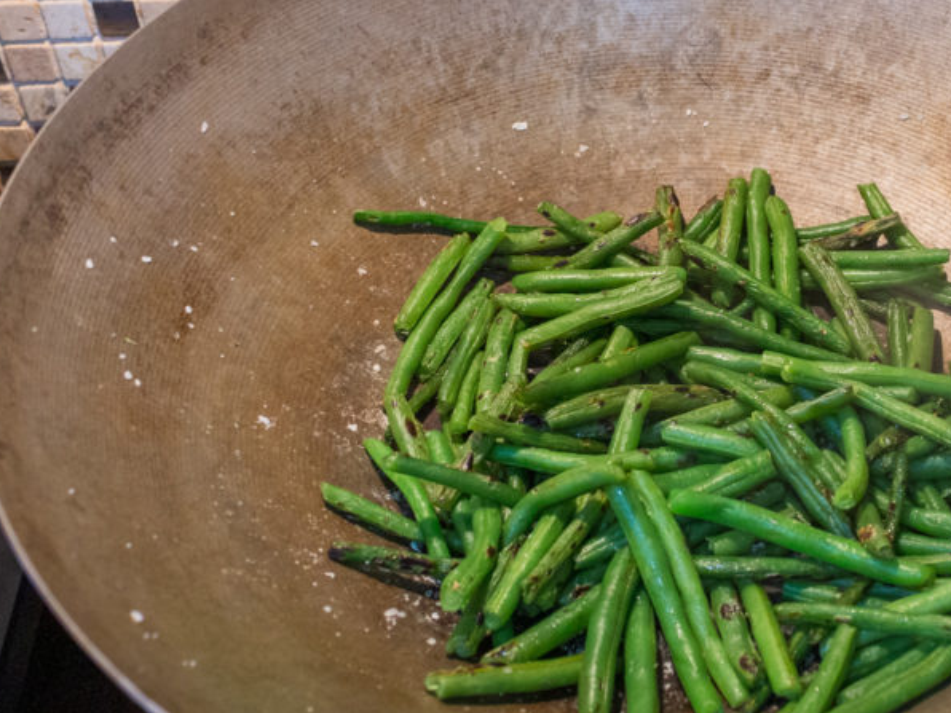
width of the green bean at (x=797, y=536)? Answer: 7 mm
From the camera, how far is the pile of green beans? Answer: 448 mm
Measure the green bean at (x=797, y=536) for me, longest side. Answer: 65 mm
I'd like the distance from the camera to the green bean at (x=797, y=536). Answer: 427 mm
